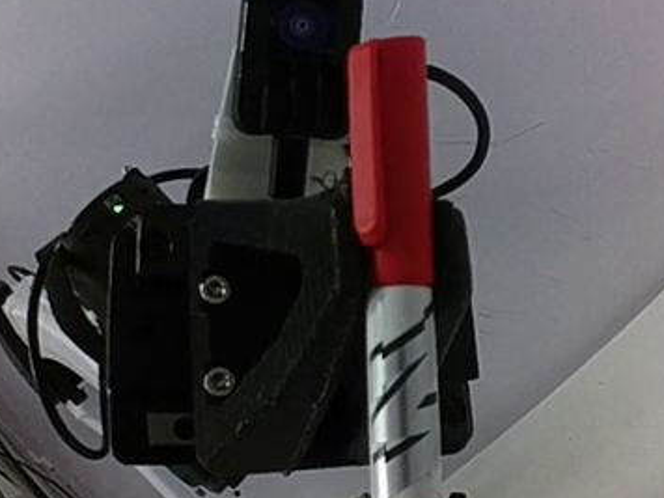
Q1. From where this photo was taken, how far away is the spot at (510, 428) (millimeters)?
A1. 741 millimeters.

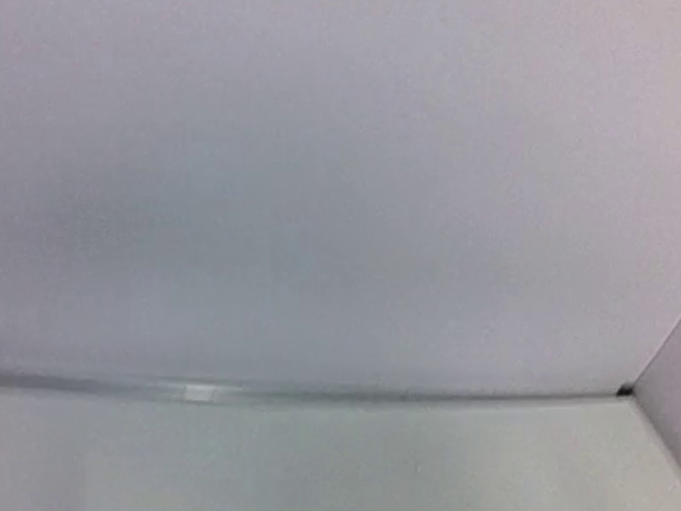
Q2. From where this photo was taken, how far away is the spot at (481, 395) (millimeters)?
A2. 829 millimeters.

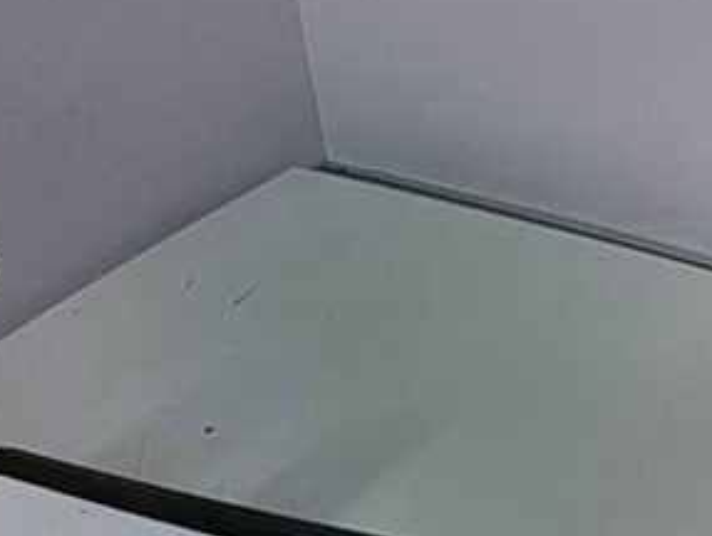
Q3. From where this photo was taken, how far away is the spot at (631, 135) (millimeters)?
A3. 597 millimeters.

